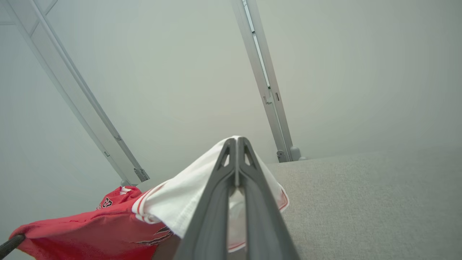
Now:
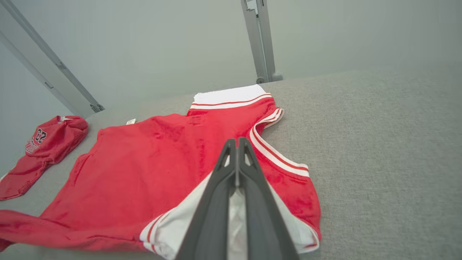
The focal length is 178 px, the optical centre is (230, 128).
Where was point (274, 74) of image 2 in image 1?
[292, 147]
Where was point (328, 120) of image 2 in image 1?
[333, 204]
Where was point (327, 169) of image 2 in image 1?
[332, 248]
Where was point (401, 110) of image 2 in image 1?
[389, 197]
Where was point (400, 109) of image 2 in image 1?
[388, 196]
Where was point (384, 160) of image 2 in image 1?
[375, 241]
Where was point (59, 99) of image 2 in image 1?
[112, 164]
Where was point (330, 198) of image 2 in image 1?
out of view
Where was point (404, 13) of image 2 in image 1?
[396, 101]
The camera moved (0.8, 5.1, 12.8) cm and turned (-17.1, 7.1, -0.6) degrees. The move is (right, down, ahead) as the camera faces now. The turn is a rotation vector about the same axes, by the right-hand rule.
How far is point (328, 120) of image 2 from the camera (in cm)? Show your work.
Match in image 1: (333, 204)
Lens distortion: small
Corrected for the turn = (333, 204) rotated by (17.1, -7.1, 0.6) degrees = (299, 145)
Parallax in x = 299 - 328 = -29 px
Pixels from centre = 299 - 230 = 69 px
Depth = (focal length * move right - pixels from centre * move ahead) / parallax = (178 * 0.8 - 69 * 12.8) / (-29) = (142.4 - 883.2) / (-29) = -740.8 / (-29) = 25.5 cm
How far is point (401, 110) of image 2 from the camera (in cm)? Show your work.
Match in image 1: (389, 197)
Lens distortion: too large to triangulate
Depth ~ 23.8 cm
